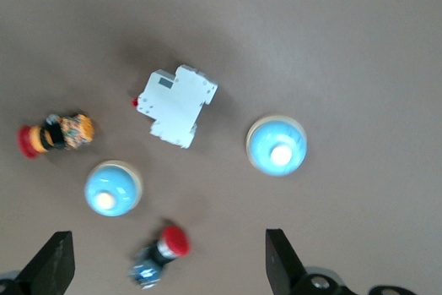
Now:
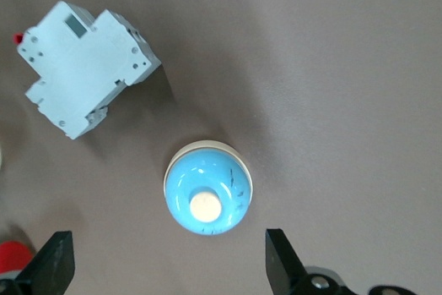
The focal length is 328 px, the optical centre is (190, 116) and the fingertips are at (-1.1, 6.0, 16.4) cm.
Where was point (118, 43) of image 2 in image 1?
[193, 82]
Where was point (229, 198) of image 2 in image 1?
[293, 144]
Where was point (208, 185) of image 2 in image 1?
[278, 141]
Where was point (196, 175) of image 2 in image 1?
[268, 139]
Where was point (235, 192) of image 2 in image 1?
[295, 139]
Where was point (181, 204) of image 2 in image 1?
[266, 160]
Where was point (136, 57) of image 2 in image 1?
[207, 86]
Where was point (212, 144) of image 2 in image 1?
[268, 119]
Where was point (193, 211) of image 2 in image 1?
[274, 161]
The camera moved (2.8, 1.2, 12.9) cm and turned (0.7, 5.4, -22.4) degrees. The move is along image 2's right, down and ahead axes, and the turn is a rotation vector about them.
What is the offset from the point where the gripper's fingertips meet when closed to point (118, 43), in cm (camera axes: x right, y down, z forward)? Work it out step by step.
In image 1: (193, 82)
Lens distortion: small
With the camera's turn undone = (193, 82) rotated by (-0.7, -5.4, 22.4) degrees = (175, 84)
Parallax in x = 175 - 118 = 57 px
Pixels from centre = 175 - 190 = -15 px
Depth = (focal length · move right - pixels from centre · move ahead) / parallax = (328 · 2.8 - (-15) · 12.9) / 57 = (918.4 - (-193.5)) / 57 = 1111.9 / 57 = 19.5 cm
Right of the camera = (x - centre x) · depth / focal length = (118 - 190) · 19.5 / 328 = -4.3 cm
Down from the camera = (y - centre y) · depth / focal length = (43 - 116) · 19.5 / 328 = -4.3 cm
Offset = (right, down, depth) - fingertips = (-4.3, -4.3, 19.5) - (-1.1, 6.0, 16.4) = (-3.2, -10.3, 3.1) cm
Would the fingertips close on that exact spot? no
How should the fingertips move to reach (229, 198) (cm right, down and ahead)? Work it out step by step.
In image 1: (293, 144)
Lens distortion: small
With the camera's turn undone = (293, 144) rotated by (-0.7, -5.4, 22.4) degrees = (242, 178)
Parallax in y = 178 - 198 = -20 px
Pixels from centre = 178 - 116 = 62 px
Depth = (focal length · move down - pixels from centre · move ahead) / parallax = (328 · 1.2 - 62 · 12.9) / (-20) = (393.6 - 799.8) / (-20) = -406.2 / (-20) = 20.3 cm
Right of the camera = (x - centre x) · depth / focal length = (229 - 190) · 20.3 / 328 = 2.4 cm
Down from the camera = (y - centre y) · depth / focal length = (198 - 116) · 20.3 / 328 = 5.1 cm
Offset = (right, down, depth) - fingertips = (2.4, 5.1, 20.3) - (-1.1, 6.0, 16.4) = (3.5, -0.9, 3.9) cm
Would the fingertips close on that exact spot? no
